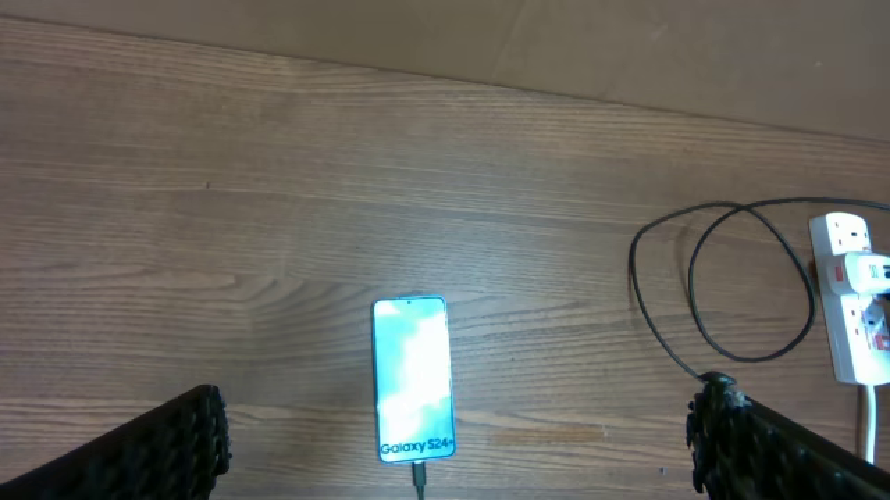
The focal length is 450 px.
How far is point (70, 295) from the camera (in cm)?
42.5
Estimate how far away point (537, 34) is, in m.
0.470
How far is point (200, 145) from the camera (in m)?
0.477
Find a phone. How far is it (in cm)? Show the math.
Position in the image: (412, 356)
Endpoints: (406, 297), (418, 460)
Span in pixels = √((418 - 406)² + (460 - 297)²) = 163 px
Physical span ≈ 16.0 cm
Distance from the camera = focal length · physical span / span in pixels = 450 · 16.0 / 163 = 44.2 cm
